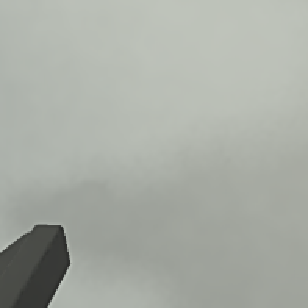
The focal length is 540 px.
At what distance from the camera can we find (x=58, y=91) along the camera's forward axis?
0.414 feet

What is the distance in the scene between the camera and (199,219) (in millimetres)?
123

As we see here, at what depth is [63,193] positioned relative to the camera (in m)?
0.132

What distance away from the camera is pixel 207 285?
12.7cm

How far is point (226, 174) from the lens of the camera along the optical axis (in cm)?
11.9

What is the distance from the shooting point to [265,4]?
0.107 metres

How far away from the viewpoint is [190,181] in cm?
12.2
